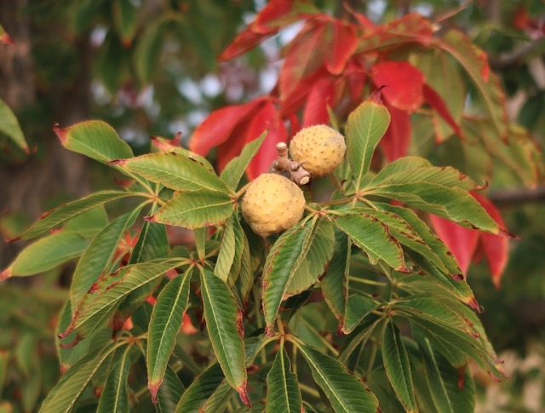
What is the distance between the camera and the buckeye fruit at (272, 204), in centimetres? 54.9
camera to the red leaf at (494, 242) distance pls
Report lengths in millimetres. 807
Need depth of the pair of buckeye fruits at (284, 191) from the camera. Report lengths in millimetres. 556
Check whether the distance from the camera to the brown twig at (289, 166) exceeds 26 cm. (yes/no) Yes
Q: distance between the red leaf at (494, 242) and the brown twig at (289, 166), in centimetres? 27.5
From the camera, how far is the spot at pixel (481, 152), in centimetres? 90.1
